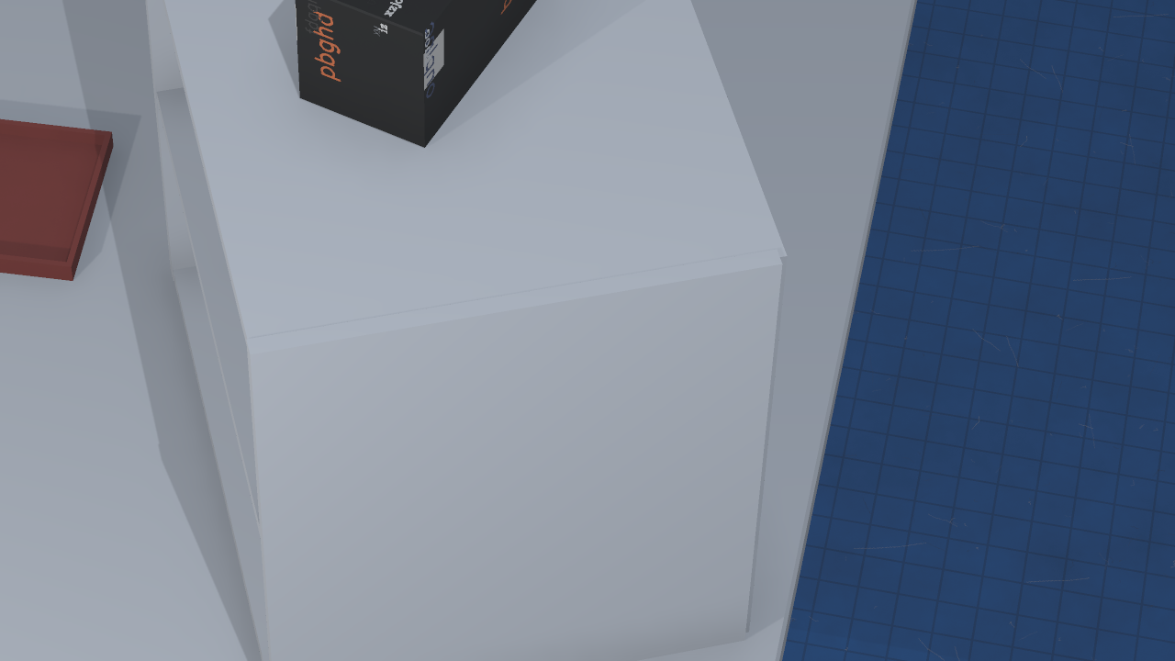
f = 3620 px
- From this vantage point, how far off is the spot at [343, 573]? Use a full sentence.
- The distance between the lens and the spot at [343, 573] is 1.69 m.
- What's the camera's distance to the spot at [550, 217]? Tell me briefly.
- The scene depth at the spot at [550, 217] is 1.62 m.
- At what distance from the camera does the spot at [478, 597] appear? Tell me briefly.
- The spot at [478, 597] sits 1.73 m from the camera.
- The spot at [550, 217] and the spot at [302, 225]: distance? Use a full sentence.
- Measured point to point, the spot at [550, 217] and the spot at [302, 225] are 0.11 m apart.
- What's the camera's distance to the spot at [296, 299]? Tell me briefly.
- The spot at [296, 299] is at a depth of 1.58 m.
